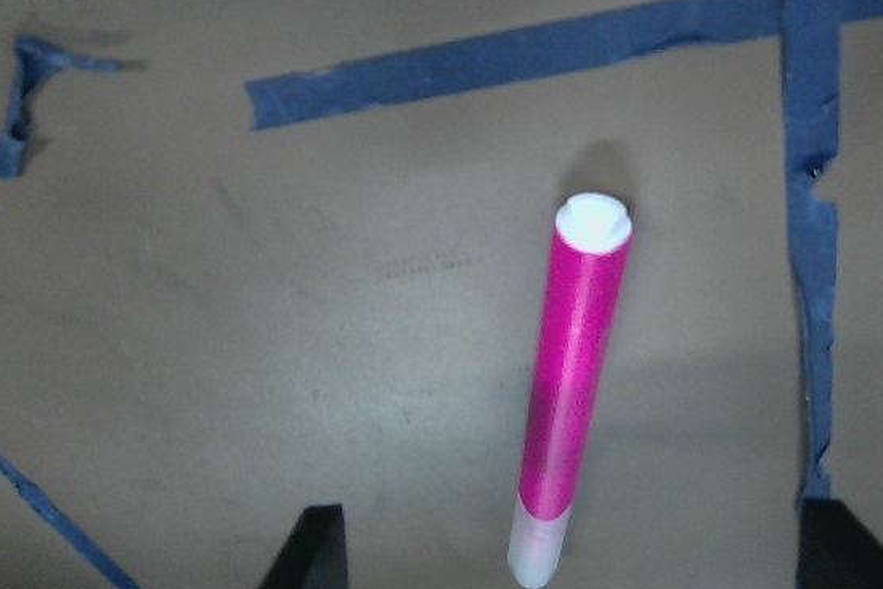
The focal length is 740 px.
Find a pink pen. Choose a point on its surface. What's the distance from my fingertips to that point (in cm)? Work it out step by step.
Where the fingertips would meet: at (570, 524), depth ≈ 16.0 cm
Pink pen: at (591, 246), depth ≈ 14.3 cm
Forward = object depth − fingertip depth = 14.3 − 16.0 = -1.7 cm
Right of the fingertips ≈ 0.3 cm
Down from the fingertips ≈ -6.0 cm
Total distance = √(forward² + right² + down²) = √((-1.7)² + 0.3² + (-6.0)²) = 6.2 cm
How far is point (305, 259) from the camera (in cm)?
16.8
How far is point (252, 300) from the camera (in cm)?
17.7
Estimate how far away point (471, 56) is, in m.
0.14
